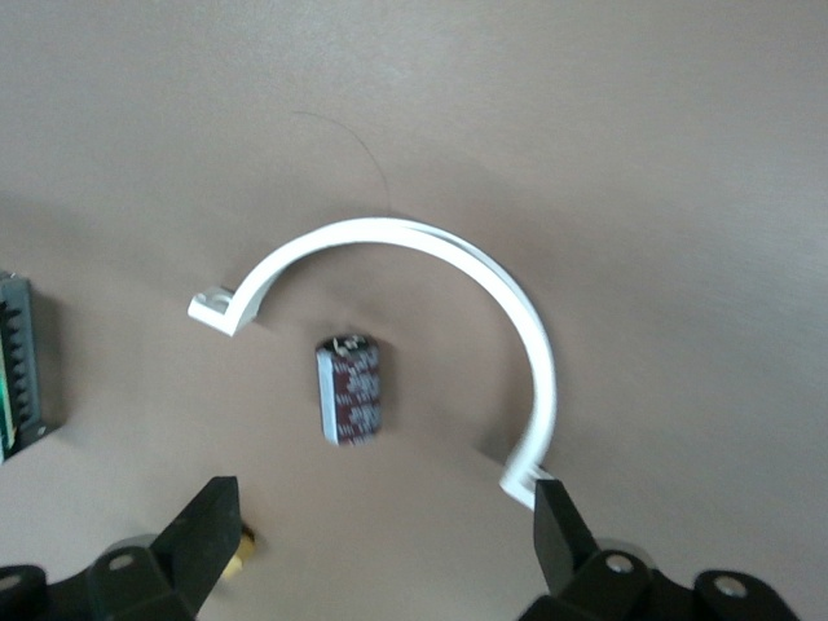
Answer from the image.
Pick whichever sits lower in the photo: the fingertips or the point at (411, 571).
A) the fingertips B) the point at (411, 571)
B
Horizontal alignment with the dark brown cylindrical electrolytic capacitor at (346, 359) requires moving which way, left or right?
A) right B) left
B
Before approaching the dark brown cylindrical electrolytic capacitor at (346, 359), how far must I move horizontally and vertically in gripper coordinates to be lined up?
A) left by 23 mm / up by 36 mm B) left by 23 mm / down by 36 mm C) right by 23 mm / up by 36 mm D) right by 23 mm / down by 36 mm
A
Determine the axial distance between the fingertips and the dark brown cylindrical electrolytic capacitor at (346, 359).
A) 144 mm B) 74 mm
B
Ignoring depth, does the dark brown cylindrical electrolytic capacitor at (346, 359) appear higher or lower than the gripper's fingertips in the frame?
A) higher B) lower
A
